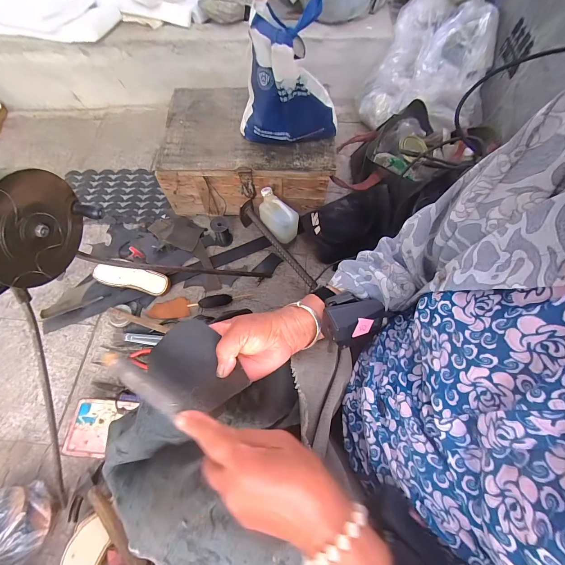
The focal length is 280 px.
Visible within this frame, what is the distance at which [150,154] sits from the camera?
3.174 ft

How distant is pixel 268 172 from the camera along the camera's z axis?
0.721 m

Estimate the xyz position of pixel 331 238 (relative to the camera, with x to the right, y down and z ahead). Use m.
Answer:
(0.137, -0.128, 0.802)

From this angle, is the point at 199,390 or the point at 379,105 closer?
the point at 199,390

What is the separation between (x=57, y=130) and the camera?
103.1cm

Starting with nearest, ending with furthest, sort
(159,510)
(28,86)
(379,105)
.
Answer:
(159,510), (379,105), (28,86)

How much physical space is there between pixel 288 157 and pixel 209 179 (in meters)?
0.219

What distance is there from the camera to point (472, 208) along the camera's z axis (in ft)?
0.804

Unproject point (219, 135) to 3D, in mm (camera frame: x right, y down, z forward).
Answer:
(-172, -398, 737)

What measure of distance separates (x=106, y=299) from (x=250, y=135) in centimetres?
61.3

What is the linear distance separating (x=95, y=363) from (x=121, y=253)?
1.079 ft

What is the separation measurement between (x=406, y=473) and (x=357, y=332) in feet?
0.423

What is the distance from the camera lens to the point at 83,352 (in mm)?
737

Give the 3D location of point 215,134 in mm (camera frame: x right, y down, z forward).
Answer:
(-181, -399, 735)

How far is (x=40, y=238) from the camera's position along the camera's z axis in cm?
38.8

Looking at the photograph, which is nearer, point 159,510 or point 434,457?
point 434,457

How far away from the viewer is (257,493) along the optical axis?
220mm

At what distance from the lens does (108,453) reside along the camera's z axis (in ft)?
1.064

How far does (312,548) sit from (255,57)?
2.391ft

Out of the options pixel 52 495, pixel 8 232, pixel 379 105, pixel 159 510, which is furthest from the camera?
pixel 379 105

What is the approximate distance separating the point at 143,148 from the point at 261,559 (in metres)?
1.130

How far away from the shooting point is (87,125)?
1027 millimetres
